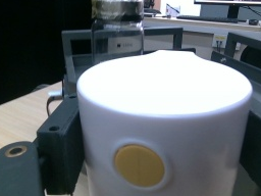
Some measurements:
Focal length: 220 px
[request] How far from the camera would you say the container at (164, 138) is (millimeters)? Digits only.
[reply] 61
[request] Depth reading at the point at (155, 96) (millimeters)? Digits only.
[reply] 66
[request] Less than 3000 millimetres from the camera: is that where the point at (59, 70) is? Yes or no?
[reply] yes
[request] Guess how far the point at (13, 83) is from the lens. (in millimeters) Digits only.
[reply] 1510
